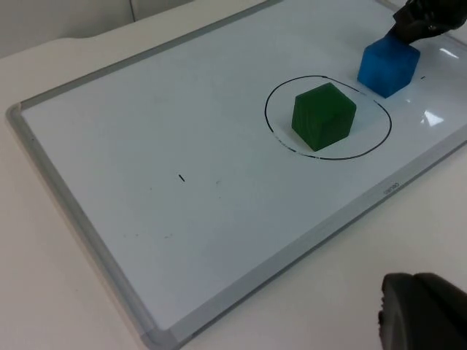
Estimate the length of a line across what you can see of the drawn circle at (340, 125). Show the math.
Actual span ~ 15.6 cm
Endpoints: (268, 97), (383, 143)
Apparent span = sqrt((383 - 268)**2 + (143 - 97)**2) = 124 px
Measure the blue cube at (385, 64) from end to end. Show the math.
Actual span ~ 7.1 cm
Endpoints: (363, 53), (410, 78)
Apparent span = sqrt((410 - 363)**2 + (78 - 53)**2) = 53 px
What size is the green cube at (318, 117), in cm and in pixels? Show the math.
Actual span ~ 7.3 cm
Endpoints: (293, 129), (352, 102)
Apparent span = sqrt((352 - 293)**2 + (129 - 102)**2) = 65 px
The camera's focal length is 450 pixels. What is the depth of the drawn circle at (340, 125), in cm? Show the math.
Distance = focal length * actual span / apparent span = 450 * 15.6 / 124 = 56.6 cm
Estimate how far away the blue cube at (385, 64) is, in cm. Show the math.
Distance = focal length * actual span / apparent span = 450 * 7.1 / 53 = 60.3 cm
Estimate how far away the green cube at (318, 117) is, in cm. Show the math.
Distance = focal length * actual span / apparent span = 450 * 7.3 / 65 = 50.5 cm
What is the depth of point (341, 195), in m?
0.478
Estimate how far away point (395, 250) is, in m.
0.437
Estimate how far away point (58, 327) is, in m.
0.394
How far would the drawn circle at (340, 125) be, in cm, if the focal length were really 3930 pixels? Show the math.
Distance = focal length * actual span / apparent span = 3930 * 15.6 / 124 = 494.4 cm
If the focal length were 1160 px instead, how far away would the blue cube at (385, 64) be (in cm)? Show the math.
Distance = focal length * actual span / apparent span = 1160 * 7.1 / 53 = 155.4 cm
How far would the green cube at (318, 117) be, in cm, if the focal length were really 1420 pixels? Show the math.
Distance = focal length * actual span / apparent span = 1420 * 7.3 / 65 = 159.5 cm
